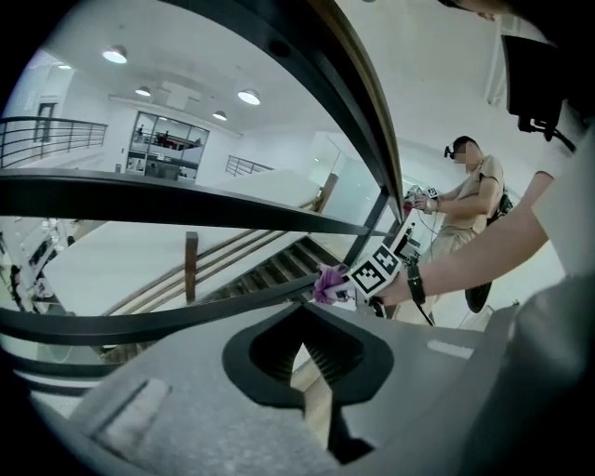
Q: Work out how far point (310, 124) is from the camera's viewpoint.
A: Maybe 8.9 ft.
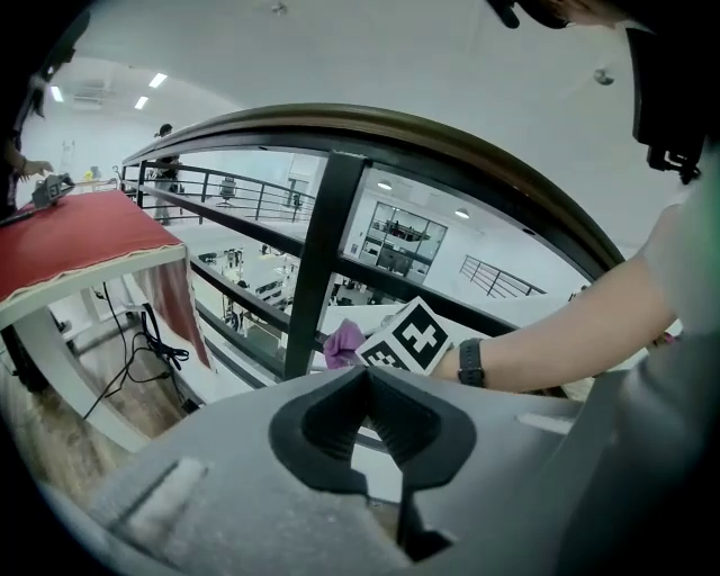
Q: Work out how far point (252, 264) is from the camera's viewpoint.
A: Maybe 12.0 ft.
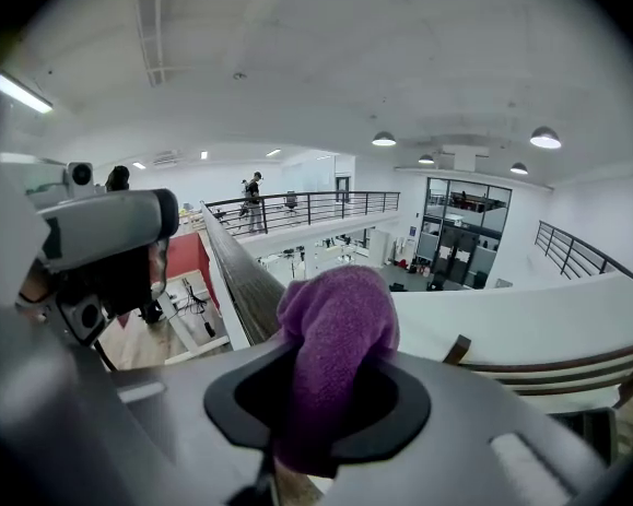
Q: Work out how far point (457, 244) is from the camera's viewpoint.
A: Maybe 18.2 ft.
